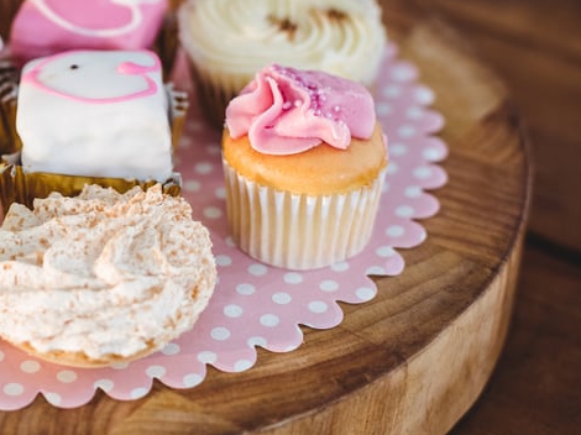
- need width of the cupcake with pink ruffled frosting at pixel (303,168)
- 0.047 m
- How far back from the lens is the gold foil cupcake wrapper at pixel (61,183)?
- 0.618 m
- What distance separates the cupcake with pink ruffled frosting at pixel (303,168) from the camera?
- 0.603 m
